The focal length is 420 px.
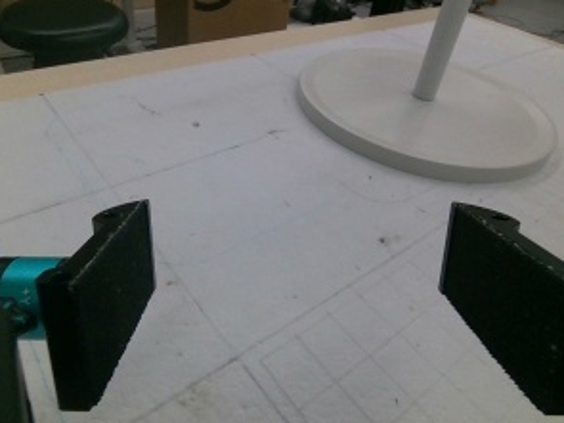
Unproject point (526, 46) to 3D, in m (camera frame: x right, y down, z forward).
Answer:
(0.328, -0.221, 0.570)

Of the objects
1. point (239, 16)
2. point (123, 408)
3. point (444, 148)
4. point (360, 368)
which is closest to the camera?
point (123, 408)

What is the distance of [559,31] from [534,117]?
139.04 inches

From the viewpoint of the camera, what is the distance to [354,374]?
0.167 metres

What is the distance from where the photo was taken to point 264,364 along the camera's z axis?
16.4cm

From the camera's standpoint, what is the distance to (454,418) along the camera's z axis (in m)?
0.160

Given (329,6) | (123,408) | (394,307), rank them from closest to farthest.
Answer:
(123,408) → (394,307) → (329,6)

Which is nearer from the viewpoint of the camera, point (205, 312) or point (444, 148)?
point (205, 312)

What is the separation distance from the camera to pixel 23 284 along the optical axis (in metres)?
0.073

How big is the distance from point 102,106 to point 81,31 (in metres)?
0.776

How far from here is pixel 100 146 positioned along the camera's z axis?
26.2 cm

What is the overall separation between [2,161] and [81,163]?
45 mm

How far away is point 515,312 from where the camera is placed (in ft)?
0.267

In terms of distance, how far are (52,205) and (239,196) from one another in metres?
0.102

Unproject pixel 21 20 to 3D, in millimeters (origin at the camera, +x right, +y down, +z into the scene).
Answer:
(-605, -445, 913)

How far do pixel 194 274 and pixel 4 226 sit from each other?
99 mm

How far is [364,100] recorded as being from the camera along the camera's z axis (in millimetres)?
340

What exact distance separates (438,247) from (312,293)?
0.276 feet

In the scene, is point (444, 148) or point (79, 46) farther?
point (79, 46)

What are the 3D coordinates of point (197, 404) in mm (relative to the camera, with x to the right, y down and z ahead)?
(-30, 69, 148)

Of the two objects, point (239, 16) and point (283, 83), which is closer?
point (283, 83)

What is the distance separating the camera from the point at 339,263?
0.213 meters

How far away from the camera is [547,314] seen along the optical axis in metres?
0.073
